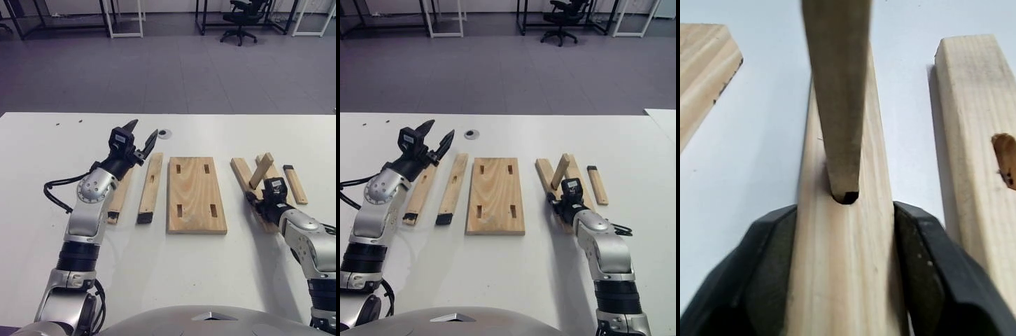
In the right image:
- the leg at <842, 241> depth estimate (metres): 0.08
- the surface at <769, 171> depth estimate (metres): 0.13
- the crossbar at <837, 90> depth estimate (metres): 0.05
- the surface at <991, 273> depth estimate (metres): 0.08
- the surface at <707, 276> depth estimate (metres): 0.06
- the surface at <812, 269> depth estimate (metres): 0.08
